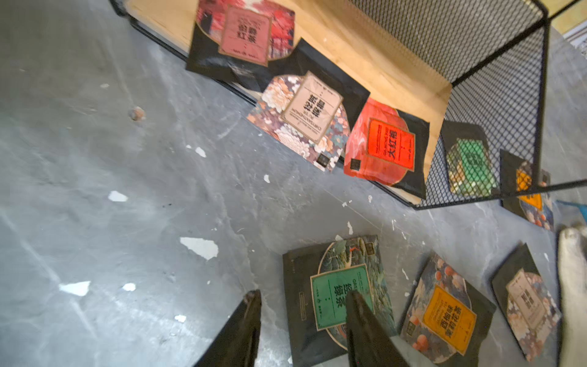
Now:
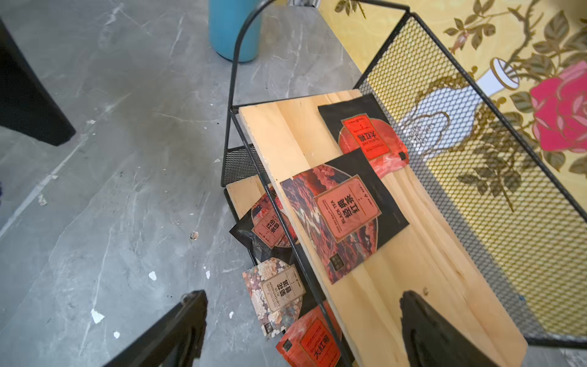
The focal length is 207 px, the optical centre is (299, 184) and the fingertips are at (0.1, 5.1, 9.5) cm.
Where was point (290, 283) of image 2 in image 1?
[319, 95]
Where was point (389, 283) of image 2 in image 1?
out of view
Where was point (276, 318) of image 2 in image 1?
[326, 145]
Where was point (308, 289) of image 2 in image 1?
[345, 92]
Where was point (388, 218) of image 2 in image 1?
out of view
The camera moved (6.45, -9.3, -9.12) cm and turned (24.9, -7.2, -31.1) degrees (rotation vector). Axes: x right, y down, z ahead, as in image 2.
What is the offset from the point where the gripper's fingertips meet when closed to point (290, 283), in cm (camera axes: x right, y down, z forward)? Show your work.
Same point in image 1: (319, 95)
Lens distortion: small
Without the rotation = (319, 95) rotated by (-24.9, 7.2, 31.1) degrees = (361, 213)
Disparity in x = 361 - 290 = 71 px
Pixels from centre = 361 - 299 = 62 px
Depth = (focal length * move right - pixels from centre * move ahead) / disparity = (207 * 6.45 - 62 * (-9.12)) / 71 = (1335.15 - (-565.44)) / 71 = 1900.59 / 71 = 26.8 cm
Right of the camera: about -1.1 cm
Down from the camera: about 11.9 cm
From the fingertips = (right, down, depth) - fingertips = (-1.1, 11.9, 26.8) - (0.1, 5.1, 9.5) = (-1.2, 6.8, 17.3) cm
Would closing now pinch that exact spot? no
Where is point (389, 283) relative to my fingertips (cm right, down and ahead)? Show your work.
Same point in image 1: out of view, so can't triangulate
Depth: about 16.0 cm
Right of the camera: about 6.9 cm
Down from the camera: about 7.1 cm
From the fingertips = (right, down, depth) - fingertips = (6.9, 7.1, 16.0) - (0.1, 5.1, 9.5) = (6.8, 2.0, 6.5) cm
Would closing now pinch that exact spot? no
